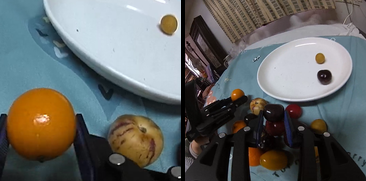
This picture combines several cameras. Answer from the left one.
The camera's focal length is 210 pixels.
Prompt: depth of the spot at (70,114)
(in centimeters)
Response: 11.0

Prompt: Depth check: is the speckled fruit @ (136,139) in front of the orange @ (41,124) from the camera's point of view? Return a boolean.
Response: false

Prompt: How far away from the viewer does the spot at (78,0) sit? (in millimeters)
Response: 262

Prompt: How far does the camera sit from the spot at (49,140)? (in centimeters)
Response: 9.9

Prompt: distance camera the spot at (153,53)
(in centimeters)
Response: 23.8

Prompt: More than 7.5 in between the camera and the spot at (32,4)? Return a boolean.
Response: true

